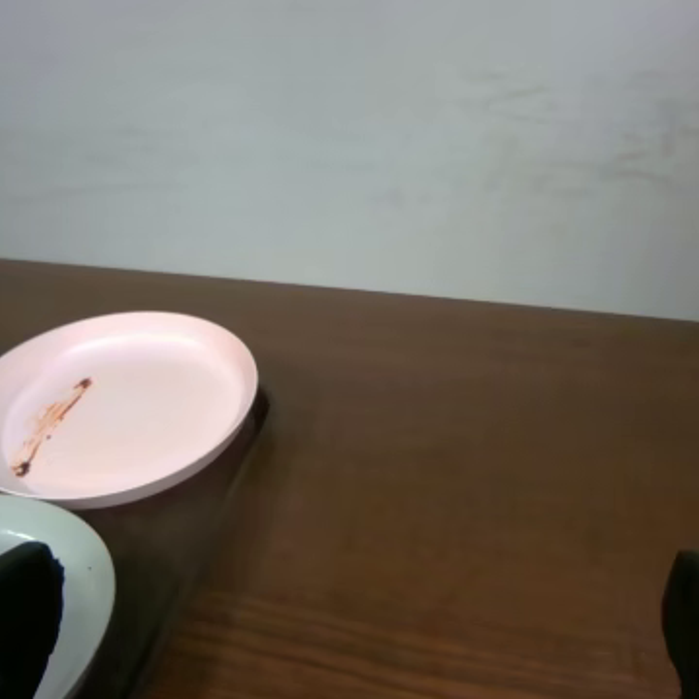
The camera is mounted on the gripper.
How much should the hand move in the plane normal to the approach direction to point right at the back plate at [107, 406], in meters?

You'd move 0.174 m left and 0.144 m down.

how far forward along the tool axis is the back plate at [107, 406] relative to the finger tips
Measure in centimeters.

30.1 cm forward.

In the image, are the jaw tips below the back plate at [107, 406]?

Yes.

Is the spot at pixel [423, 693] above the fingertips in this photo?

No.

